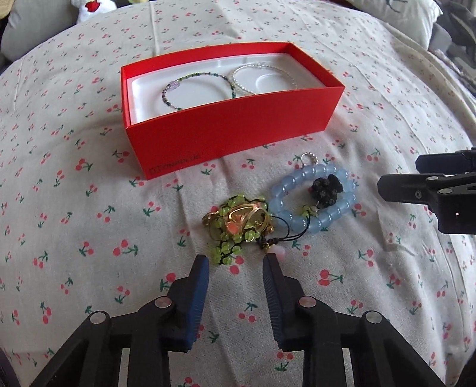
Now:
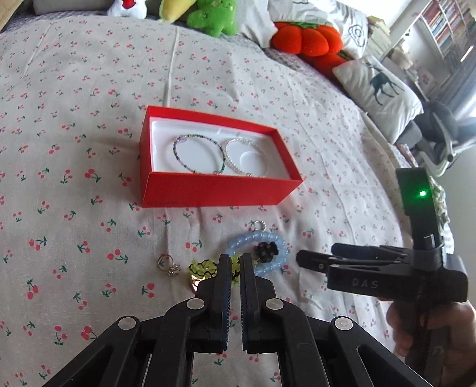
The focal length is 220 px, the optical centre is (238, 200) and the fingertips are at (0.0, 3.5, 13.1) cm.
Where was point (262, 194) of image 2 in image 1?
[301, 117]
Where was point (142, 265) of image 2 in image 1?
[156, 251]
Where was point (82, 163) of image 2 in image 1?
[73, 158]
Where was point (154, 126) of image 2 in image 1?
[137, 85]
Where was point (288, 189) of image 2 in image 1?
[332, 102]
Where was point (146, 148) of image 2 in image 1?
[127, 108]
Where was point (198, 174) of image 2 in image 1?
[191, 107]
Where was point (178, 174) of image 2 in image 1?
[162, 117]
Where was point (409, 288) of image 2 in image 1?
out of view
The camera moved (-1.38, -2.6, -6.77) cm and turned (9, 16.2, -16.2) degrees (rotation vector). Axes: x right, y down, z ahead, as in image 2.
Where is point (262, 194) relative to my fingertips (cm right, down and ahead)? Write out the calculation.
In image 1: (301, 117)
Lens distortion: too large to triangulate
Depth ≈ 25.9 cm
Right of the camera = (x - centre x) * depth / focal length = (262 - 238) * 25.9 / 220 = 2.8 cm
Down from the camera = (y - centre y) * depth / focal length = (194 - 200) * 25.9 / 220 = -0.7 cm
From the fingertips = (right, down, depth) - fingertips = (2.8, -0.7, 25.9) - (0.0, 3.5, 13.1) = (2.8, -4.2, 12.8) cm
Between the fingers? no
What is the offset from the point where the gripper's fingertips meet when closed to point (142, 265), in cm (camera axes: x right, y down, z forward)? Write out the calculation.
In image 1: (156, 251)
Lens distortion: significant, but it mostly cancels in the depth
With the camera's turn undone = (156, 251) rotated by (-9, -16.2, 16.2) degrees = (48, 260)
Shift in x = 48 - 142 = -94 px
Pixels from centre = 48 - 238 = -190 px
Depth = (focal length * move right - pixels from centre * move ahead) / shift = (220 * (-1.38) - (-190) * (-6.77)) / (-94) = (-303.6 - 1286.3) / (-94) = -1589.9 / (-94) = 16.9 cm
Right of the camera ≈ -8.2 cm
Down from the camera ≈ 5.5 cm
From the fingertips = (right, down, depth) - fingertips = (-8.2, 5.5, 16.9) - (0.0, 3.5, 13.1) = (-8.2, 2.0, 3.8) cm
Between the fingers? no
